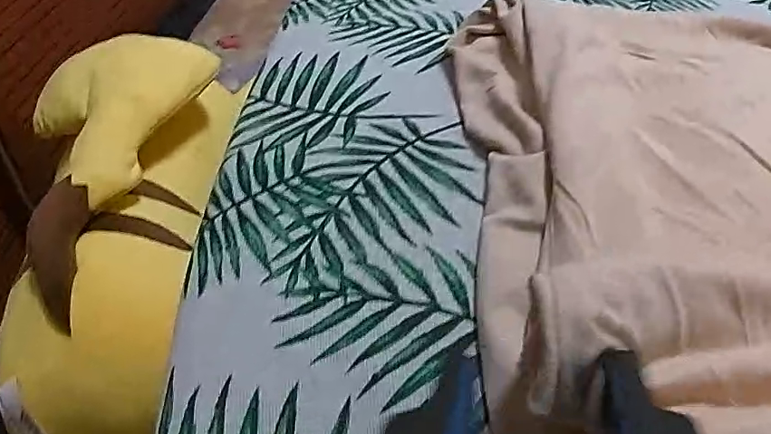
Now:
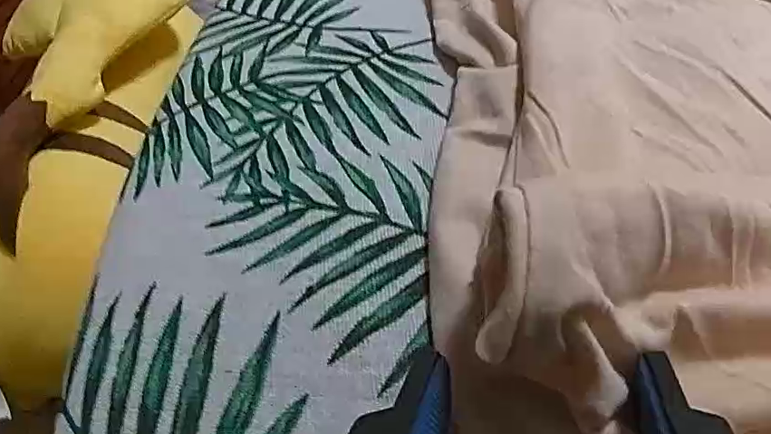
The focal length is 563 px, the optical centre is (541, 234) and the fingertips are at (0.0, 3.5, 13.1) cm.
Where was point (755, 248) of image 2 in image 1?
[765, 311]
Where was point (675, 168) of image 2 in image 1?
[694, 243]
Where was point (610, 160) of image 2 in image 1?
[634, 240]
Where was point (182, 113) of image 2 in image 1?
[233, 209]
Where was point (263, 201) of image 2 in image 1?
[322, 295]
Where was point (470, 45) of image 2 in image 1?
[498, 131]
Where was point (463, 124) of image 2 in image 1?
[498, 212]
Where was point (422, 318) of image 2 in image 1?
[478, 393]
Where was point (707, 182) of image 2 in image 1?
[720, 257]
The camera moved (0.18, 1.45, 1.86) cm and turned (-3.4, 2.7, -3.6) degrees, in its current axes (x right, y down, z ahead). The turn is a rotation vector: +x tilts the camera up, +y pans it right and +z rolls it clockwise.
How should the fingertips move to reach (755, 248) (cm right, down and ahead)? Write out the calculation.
In image 1: (765, 311)
Lens distortion: too large to triangulate
Depth by eye: about 14.2 cm
Right of the camera: about 5.7 cm
Down from the camera: about 0.4 cm
From the fingertips = (right, down, depth) - fingertips = (5.7, 0.4, 14.2) - (0.0, 3.5, 13.1) = (5.7, -3.1, 1.1) cm
Is that point where the fingertips would close? no
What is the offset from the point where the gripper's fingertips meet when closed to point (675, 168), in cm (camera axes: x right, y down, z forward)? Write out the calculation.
In image 1: (694, 243)
Lens distortion: small
Without the rotation = (694, 243) rotated by (3.4, -2.7, 3.6) degrees = (666, 218)
Parallax in y = 218 - 168 = 50 px
Pixels from centre = 218 - 234 = -16 px
Depth = (focal length * move down - pixels from centre * move ahead) / parallax = (563 * 1.45 - (-16) * 1.86) / 50 = (816.35 - (-29.76)) / 50 = 846.11 / 50 = 16.9 cm
Right of the camera = (x - centre x) * depth / focal length = (675 - 541) * 16.9 / 563 = 4.0 cm
Down from the camera = (y - centre y) * depth / focal length = (168 - 234) * 16.9 / 563 = -2.0 cm
From the fingertips = (right, down, depth) - fingertips = (4.0, -2.0, 16.9) - (0.0, 3.5, 13.1) = (4.0, -5.5, 3.8) cm
Is that point where the fingertips would close? no
